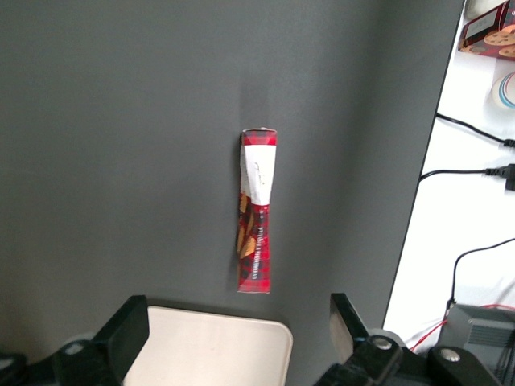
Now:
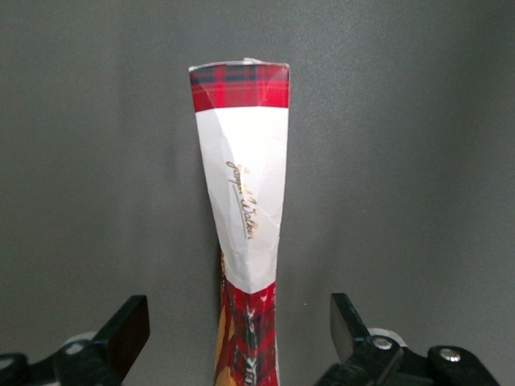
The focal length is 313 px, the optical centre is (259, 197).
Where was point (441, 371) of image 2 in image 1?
on the gripper
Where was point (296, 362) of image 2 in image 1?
[274, 259]
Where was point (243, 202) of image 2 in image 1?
[260, 175]
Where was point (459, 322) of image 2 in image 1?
[351, 240]
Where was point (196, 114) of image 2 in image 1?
[245, 146]
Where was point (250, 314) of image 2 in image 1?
[260, 212]
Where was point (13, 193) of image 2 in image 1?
[139, 171]
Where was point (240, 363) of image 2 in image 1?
[256, 230]
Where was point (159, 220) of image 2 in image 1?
[210, 187]
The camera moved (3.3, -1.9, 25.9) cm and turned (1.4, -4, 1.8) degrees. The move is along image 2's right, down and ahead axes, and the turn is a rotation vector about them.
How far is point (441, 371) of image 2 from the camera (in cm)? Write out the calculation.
Match in image 1: it moves with the camera, so can't triangulate
Depth ≈ 8.9 cm
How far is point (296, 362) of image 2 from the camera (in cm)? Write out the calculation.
Match in image 1: (274, 259)
Lens distortion: small
With the camera's turn undone = (274, 259) rotated by (-1.4, 4, -1.8) degrees = (298, 267)
Disparity in y = 267 - 362 = -95 px
Pixels from centre = 267 - 197 = 70 px
Depth = (focal length × move down - pixels from centre × move ahead) / disparity = (313 × (-1.9) - 70 × 25.9) / (-95) = (-594.7 - 1813) / (-95) = -2407.7 / (-95) = 25.3 cm
